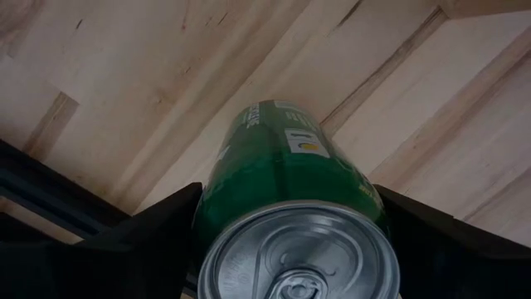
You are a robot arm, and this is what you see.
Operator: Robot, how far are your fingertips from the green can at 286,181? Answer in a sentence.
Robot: From the fingertips, the distance to the green can at 286,181 comes to 0.034m.
